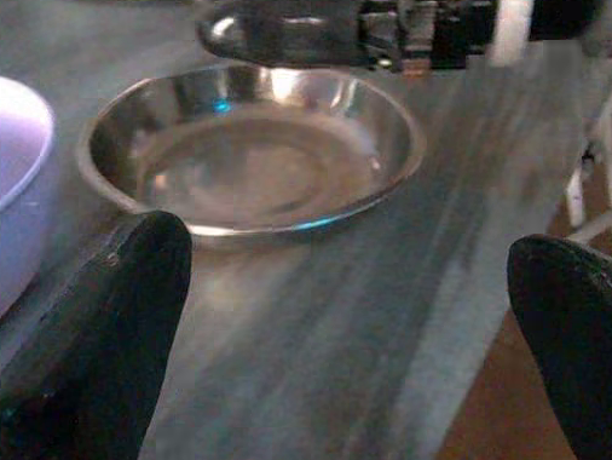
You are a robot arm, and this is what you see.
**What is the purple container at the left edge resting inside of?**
Nothing; it's on the table.

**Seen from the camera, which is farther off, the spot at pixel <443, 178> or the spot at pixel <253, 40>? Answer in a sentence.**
Measured from the camera, the farther of the spot at pixel <443, 178> and the spot at pixel <253, 40> is the spot at pixel <443, 178>.

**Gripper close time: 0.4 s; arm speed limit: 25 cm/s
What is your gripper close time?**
My gripper close time is 0.4 s.

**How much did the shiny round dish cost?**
Can't tell from the photo.

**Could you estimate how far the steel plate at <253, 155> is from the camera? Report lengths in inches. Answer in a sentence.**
The steel plate at <253, 155> is at a depth of 10.2 in.

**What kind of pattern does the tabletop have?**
Blurry streaks in grey tones.

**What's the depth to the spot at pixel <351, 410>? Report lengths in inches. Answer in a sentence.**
The camera is separated from the spot at pixel <351, 410> by 6.3 in.

